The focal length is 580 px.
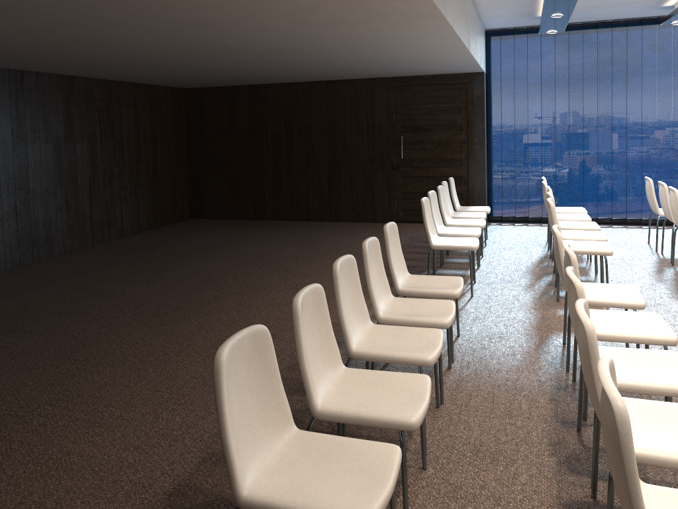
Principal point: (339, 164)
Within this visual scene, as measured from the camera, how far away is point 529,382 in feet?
11.8

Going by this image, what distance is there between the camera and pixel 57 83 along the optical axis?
7880 millimetres

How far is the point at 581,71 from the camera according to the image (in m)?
9.03

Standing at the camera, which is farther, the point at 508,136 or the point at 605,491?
the point at 508,136

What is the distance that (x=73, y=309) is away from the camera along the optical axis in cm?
537

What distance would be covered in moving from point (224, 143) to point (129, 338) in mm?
6384

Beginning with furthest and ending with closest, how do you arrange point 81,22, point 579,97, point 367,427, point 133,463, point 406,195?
point 406,195 > point 579,97 > point 81,22 > point 367,427 > point 133,463

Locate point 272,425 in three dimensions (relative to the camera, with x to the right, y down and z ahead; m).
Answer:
(-0.24, 0.94, 2.09)

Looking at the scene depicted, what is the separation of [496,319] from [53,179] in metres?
6.06

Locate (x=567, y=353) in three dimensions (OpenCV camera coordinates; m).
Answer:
(1.46, 1.21, 3.72)

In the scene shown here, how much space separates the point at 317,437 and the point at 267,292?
372 centimetres

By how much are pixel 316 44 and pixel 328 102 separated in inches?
164

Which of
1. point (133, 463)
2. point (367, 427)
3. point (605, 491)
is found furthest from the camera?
point (367, 427)

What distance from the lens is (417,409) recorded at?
2309mm

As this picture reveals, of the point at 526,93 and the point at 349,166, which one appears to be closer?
the point at 526,93

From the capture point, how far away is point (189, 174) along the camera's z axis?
36.0 feet

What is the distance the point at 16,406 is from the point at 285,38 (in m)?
3.56

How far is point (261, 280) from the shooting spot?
20.5 ft

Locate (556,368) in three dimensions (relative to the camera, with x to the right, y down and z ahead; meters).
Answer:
(1.42, 1.33, 3.78)

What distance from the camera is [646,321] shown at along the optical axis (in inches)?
130

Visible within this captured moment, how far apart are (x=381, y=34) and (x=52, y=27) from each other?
276 cm

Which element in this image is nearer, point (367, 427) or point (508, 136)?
point (367, 427)

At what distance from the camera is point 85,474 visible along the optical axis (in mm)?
2735
